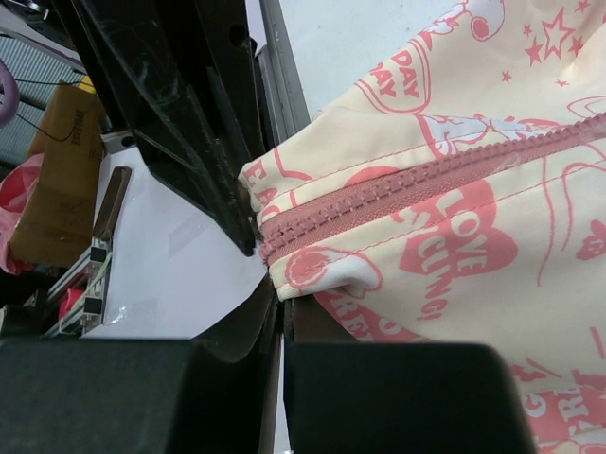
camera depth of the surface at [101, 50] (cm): 14.1
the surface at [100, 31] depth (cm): 12.3
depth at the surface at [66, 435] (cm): 2.9
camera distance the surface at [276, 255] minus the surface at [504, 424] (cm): 9.5
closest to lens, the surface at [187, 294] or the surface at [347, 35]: surface at [347, 35]
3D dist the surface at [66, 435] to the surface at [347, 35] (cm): 45.0
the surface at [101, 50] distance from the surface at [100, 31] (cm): 2.0
